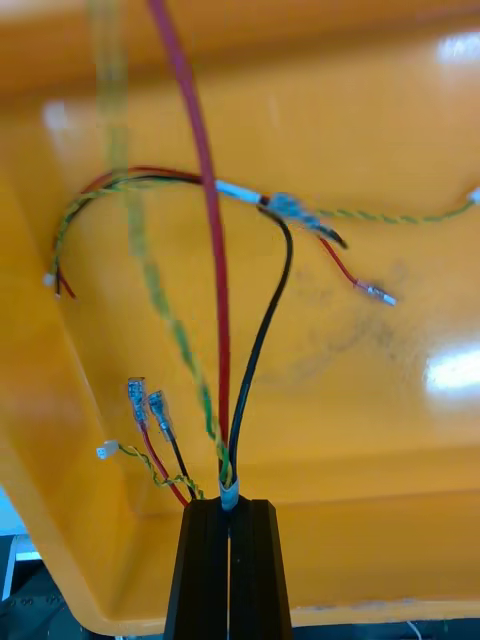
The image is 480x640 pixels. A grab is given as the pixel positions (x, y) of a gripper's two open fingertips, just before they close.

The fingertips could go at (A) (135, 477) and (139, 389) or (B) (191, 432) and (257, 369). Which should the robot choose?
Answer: B

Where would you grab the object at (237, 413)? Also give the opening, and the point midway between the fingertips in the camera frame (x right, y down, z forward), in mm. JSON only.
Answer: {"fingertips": [[190, 398], [259, 425]], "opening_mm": 34, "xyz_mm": [-3, 41, 176]}

